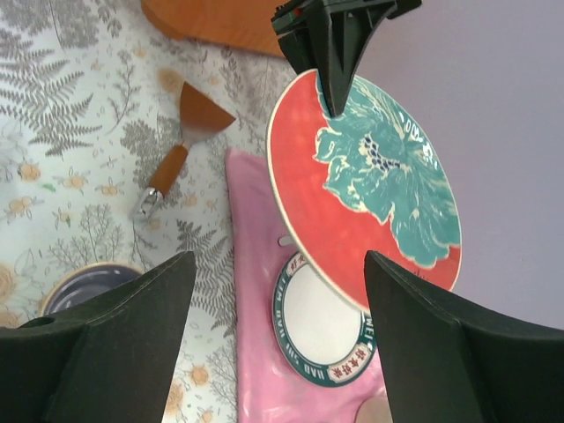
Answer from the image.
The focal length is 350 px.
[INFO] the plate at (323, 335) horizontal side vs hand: right
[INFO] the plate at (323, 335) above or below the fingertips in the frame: below
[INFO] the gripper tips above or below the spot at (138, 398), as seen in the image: above
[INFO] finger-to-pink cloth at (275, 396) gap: 34.3cm
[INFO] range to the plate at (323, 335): 49.4cm
